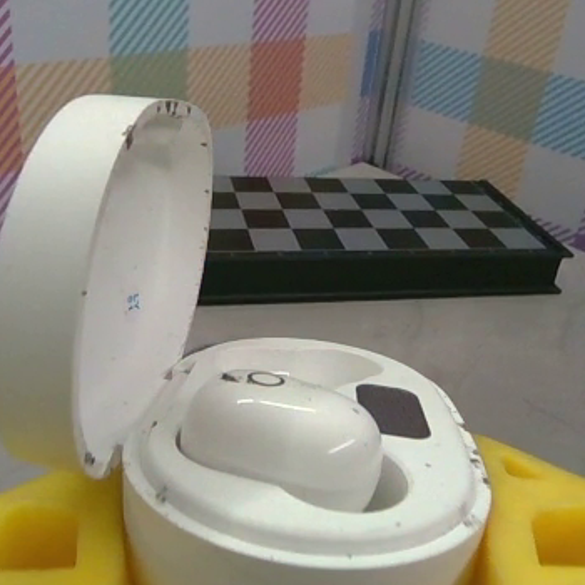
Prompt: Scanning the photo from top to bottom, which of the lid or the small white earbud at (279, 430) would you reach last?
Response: the small white earbud

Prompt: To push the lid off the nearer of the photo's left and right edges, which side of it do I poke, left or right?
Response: right

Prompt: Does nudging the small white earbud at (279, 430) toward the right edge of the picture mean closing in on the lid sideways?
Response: no

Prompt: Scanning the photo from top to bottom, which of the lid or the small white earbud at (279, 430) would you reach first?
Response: the lid

